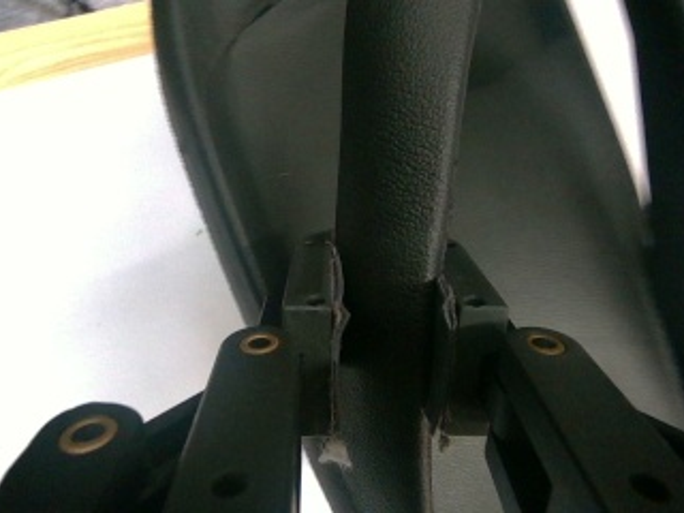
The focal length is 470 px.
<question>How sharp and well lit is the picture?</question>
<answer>The picture is a bit soft and grainy, with a bright white surface on the left and dark objects elsewhere.</answer>
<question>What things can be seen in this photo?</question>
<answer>Gripper jaws, black leathery item, white surface, wooden edge</answer>
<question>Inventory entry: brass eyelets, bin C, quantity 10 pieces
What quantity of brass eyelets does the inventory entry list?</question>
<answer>The entry lists 10 pieces of brass eyelets.</answer>
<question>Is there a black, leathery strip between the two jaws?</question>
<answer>Yes, there is</answer>
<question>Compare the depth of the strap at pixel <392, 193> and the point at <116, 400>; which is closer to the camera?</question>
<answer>The nearer one is the strap at pixel <392, 193>.</answer>
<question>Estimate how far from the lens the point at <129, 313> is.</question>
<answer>30.1 cm, roughly.</answer>
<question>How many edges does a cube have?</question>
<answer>Twelve edges</answer>
